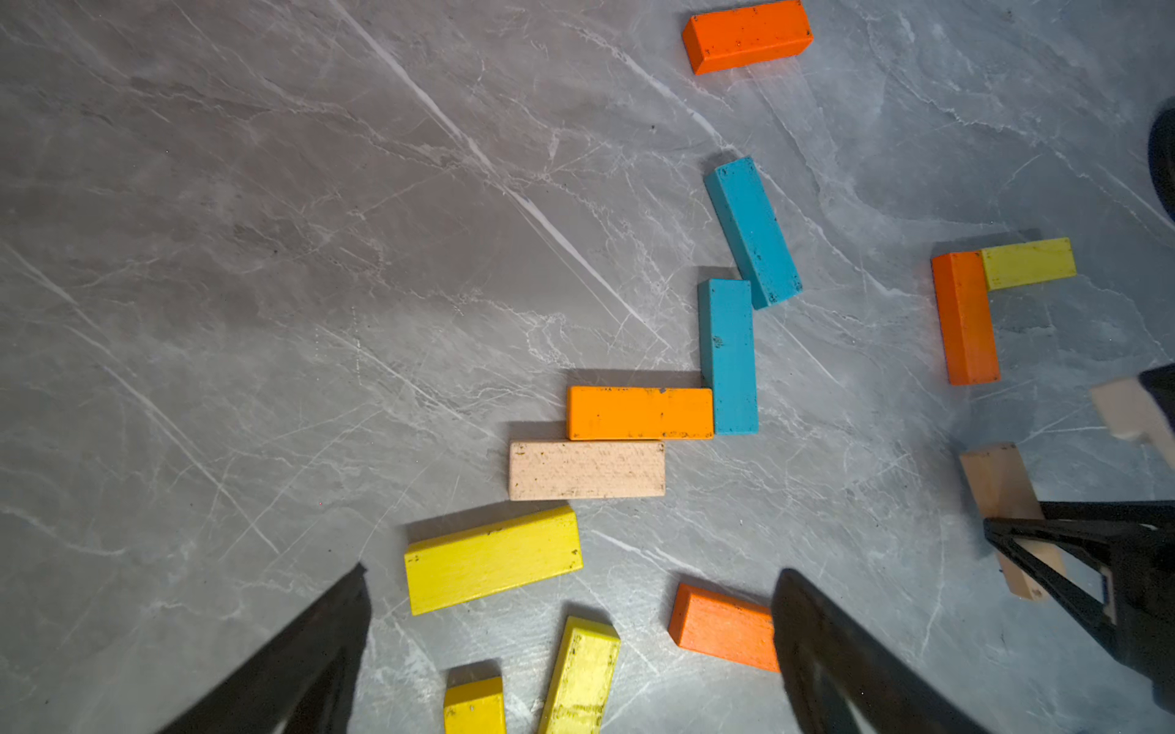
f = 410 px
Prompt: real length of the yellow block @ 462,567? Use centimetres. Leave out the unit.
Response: 8.7

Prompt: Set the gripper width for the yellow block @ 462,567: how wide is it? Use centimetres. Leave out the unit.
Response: 3.2

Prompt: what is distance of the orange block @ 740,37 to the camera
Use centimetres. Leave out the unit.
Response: 27.2

